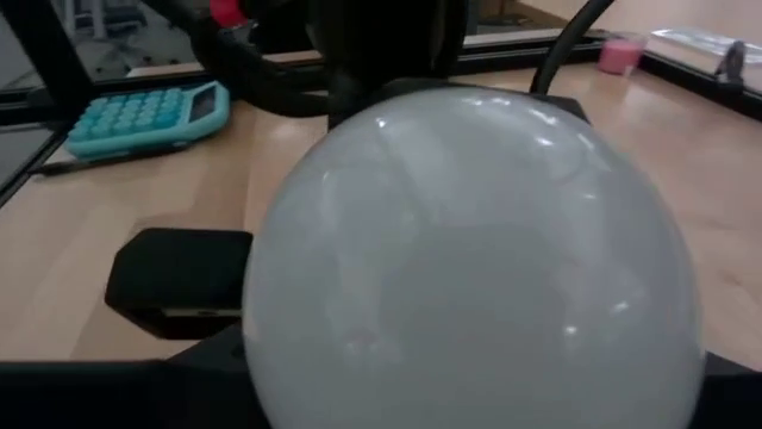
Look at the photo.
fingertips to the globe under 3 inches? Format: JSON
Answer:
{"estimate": true}
